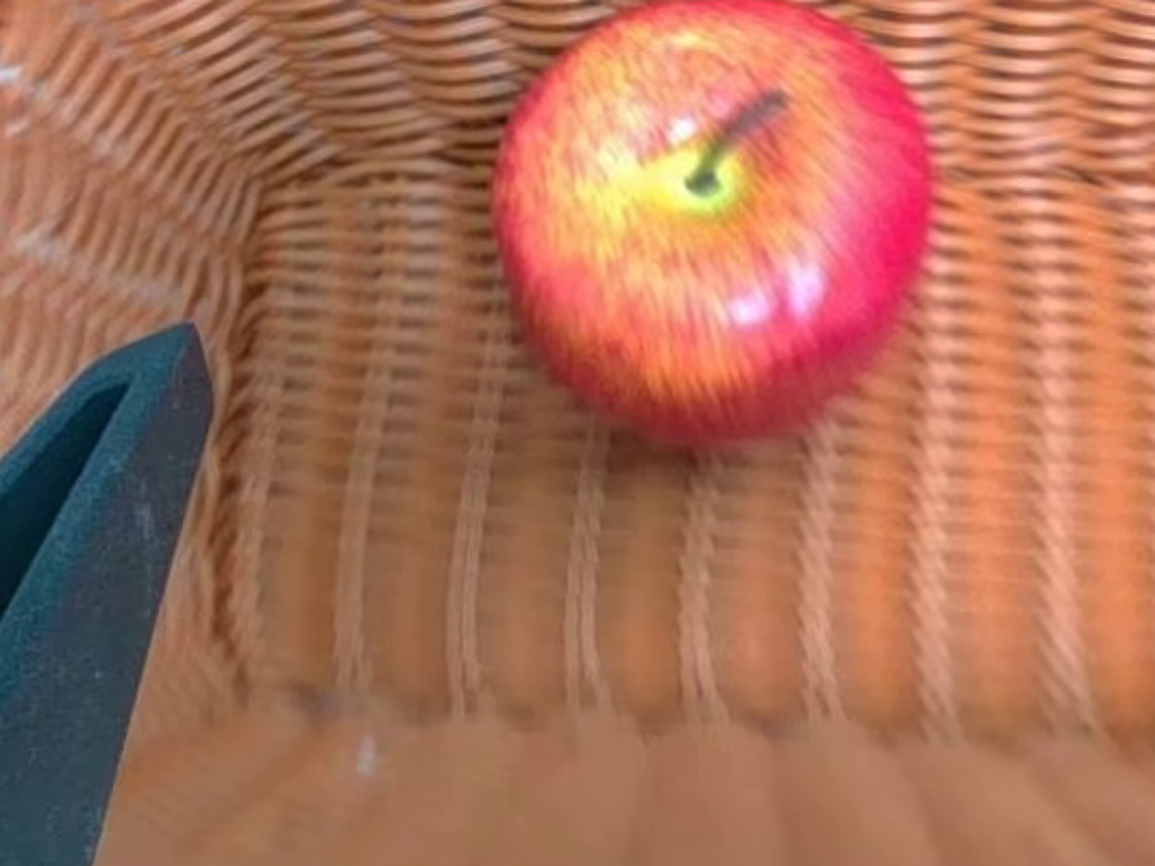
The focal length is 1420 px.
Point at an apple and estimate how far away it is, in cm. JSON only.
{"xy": [712, 166], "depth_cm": 23.2}
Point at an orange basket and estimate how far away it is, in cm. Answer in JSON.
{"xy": [866, 699], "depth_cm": 27.9}
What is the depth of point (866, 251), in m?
0.231
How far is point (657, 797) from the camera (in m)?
0.245
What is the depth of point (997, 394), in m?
0.296
